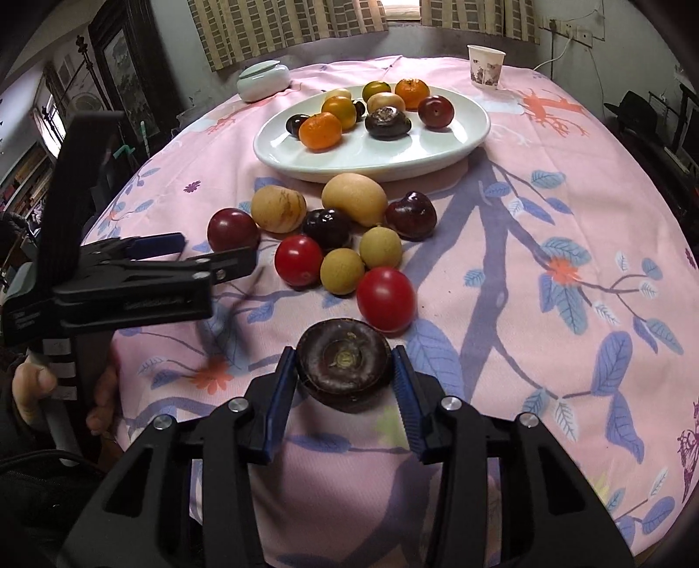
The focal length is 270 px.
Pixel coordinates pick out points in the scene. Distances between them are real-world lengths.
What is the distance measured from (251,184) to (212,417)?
0.24 metres

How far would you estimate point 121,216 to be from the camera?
1.055 feet

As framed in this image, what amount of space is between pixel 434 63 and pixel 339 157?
52.7 cm

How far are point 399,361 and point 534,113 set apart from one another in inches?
16.04

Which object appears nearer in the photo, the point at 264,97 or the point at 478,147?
the point at 478,147

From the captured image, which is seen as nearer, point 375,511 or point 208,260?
point 375,511

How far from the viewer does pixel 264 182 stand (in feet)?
0.83

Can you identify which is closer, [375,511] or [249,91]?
[375,511]

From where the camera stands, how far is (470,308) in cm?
13.8

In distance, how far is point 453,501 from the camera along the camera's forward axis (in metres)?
0.04

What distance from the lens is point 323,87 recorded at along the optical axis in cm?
44.7

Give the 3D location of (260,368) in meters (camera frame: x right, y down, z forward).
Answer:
(-0.048, 0.046, 0.139)

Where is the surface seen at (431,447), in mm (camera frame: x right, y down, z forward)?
(23, 44, 61)

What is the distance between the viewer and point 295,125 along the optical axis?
27.0 cm

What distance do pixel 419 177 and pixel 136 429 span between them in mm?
279

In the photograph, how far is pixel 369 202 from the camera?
164 mm

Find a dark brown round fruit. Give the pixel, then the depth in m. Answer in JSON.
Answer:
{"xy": [344, 361], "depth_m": 0.108}

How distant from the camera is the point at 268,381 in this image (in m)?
0.09
